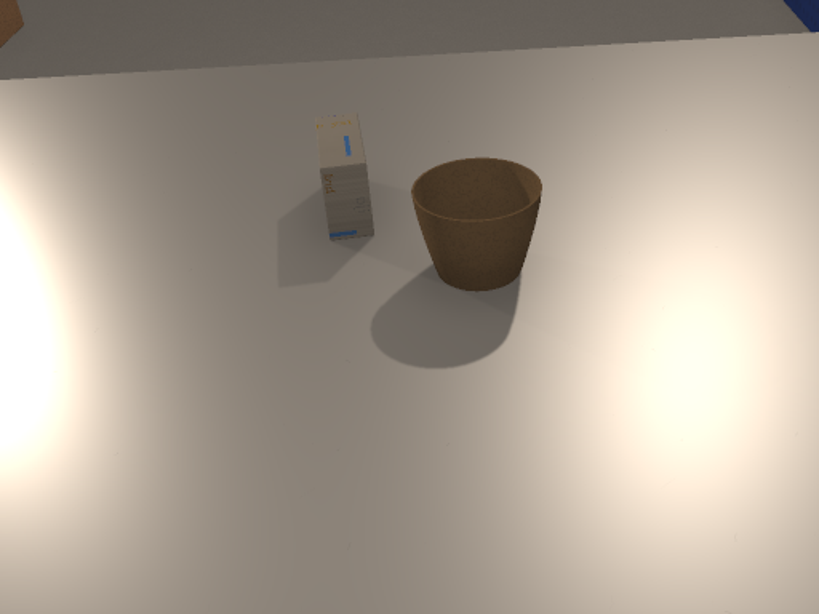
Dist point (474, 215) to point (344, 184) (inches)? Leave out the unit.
3.9
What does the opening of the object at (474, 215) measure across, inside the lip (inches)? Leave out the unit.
3.4
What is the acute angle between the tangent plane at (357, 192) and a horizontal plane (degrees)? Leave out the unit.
90
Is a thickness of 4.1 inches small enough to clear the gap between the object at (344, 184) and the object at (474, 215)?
No
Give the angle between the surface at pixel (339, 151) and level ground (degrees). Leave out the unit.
0
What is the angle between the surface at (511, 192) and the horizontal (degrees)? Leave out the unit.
79
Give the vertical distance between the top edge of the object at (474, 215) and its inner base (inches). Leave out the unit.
2.3
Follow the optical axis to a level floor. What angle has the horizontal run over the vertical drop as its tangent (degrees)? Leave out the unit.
54
